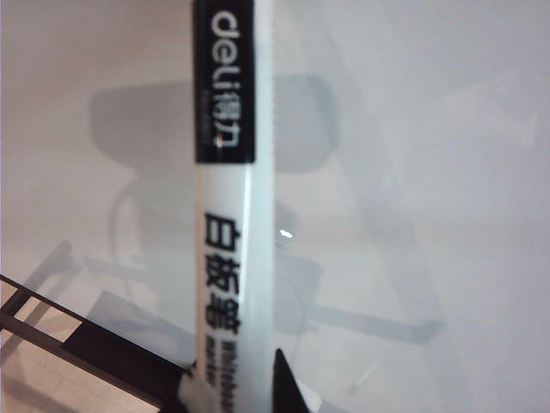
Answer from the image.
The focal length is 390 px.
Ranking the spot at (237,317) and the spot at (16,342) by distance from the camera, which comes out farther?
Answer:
The spot at (16,342).
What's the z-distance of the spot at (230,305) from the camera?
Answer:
Around 0.076 meters.
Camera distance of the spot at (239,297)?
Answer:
Around 0.077 meters.
